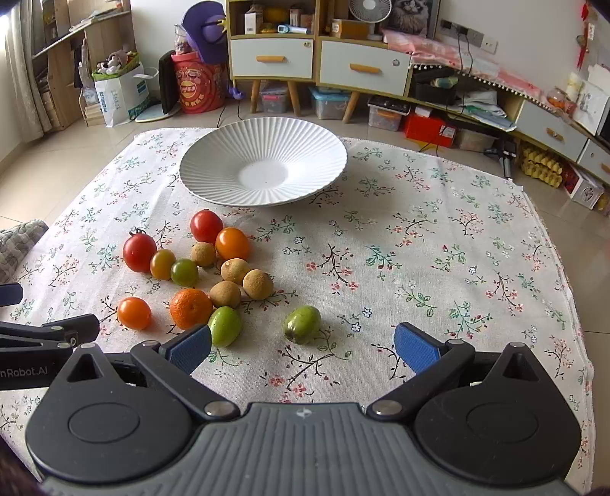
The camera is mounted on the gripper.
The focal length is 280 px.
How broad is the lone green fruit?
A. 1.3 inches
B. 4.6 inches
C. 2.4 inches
A
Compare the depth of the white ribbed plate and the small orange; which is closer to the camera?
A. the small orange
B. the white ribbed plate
A
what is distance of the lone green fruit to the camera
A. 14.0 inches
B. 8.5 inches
B
